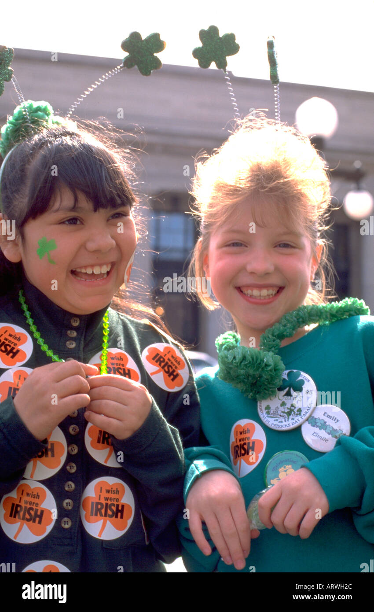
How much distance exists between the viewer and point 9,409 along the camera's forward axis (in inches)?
58.3

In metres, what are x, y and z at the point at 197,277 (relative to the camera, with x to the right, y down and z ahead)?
(0.04, -0.10, 2.23)

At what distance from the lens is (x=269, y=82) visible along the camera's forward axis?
11781 millimetres

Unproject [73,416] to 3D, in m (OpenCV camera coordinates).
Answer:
(-0.30, 0.30, 1.65)

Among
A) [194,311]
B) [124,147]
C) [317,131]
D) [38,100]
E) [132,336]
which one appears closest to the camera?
[132,336]

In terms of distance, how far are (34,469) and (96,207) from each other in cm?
70

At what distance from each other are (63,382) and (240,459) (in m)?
0.58

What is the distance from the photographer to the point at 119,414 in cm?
151

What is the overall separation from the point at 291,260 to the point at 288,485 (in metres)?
0.67

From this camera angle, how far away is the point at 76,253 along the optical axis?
5.38 ft

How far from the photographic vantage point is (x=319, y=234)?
85.6 inches

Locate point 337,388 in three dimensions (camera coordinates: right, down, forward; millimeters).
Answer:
(414, 226, 1699)

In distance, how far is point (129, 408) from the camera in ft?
4.99

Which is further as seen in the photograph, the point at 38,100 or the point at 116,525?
the point at 38,100

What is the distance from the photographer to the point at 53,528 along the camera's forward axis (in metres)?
1.55

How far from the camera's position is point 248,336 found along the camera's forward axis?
6.48ft

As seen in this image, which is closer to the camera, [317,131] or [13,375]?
[13,375]

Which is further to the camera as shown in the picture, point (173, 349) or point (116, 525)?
point (173, 349)

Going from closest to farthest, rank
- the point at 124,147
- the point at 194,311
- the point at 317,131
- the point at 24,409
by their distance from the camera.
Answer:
the point at 24,409
the point at 124,147
the point at 317,131
the point at 194,311

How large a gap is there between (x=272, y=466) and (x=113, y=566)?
484 millimetres

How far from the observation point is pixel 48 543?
1542 mm

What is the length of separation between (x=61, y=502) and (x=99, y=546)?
0.48 ft

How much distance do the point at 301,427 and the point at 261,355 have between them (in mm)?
228
